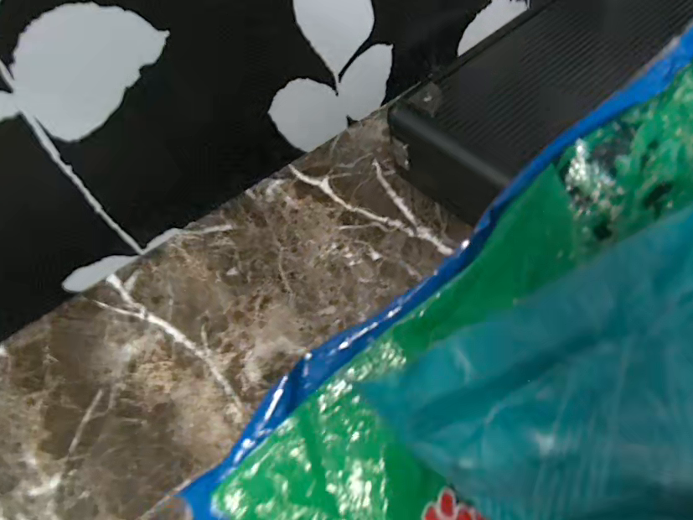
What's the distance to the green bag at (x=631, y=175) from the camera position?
11.4 cm
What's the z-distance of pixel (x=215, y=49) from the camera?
46.8 cm
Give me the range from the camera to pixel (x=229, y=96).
49.2 cm
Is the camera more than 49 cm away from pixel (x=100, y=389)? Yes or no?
no
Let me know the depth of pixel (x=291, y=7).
48.6 cm
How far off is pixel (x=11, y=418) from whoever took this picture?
38.0 cm
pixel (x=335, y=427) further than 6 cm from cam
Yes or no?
yes
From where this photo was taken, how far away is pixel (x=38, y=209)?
45.0 cm
